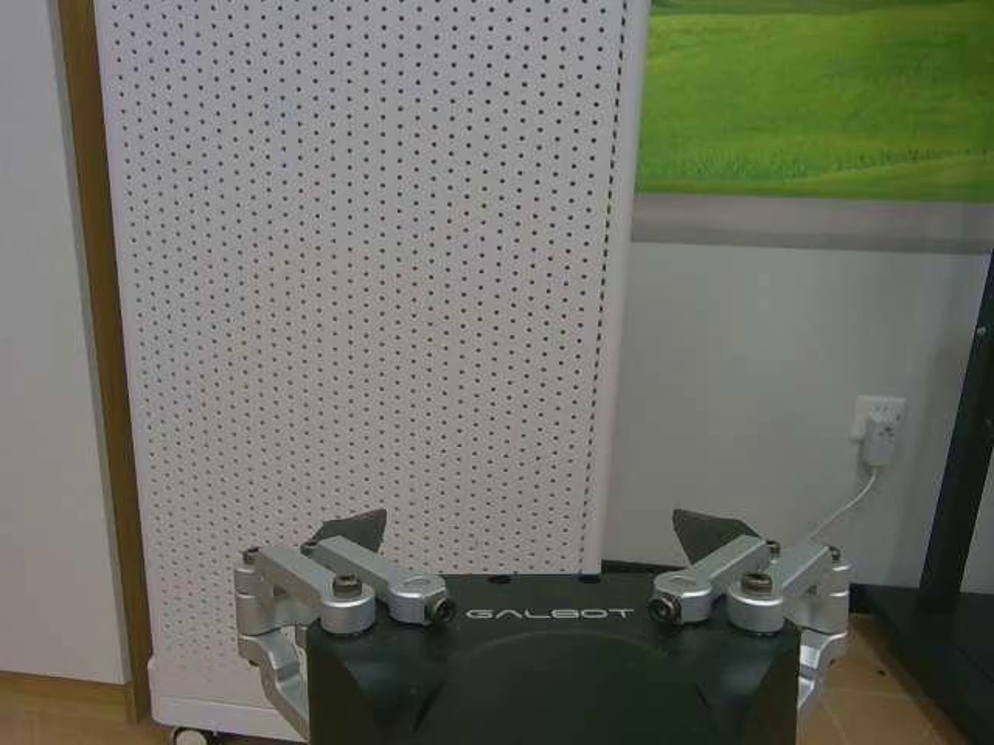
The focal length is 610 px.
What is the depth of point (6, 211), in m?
0.677
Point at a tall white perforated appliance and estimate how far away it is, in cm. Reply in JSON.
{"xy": [375, 193], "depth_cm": 60.4}
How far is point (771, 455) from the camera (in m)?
1.140
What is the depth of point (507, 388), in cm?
63.5
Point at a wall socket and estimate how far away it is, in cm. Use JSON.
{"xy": [886, 407], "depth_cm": 108.6}
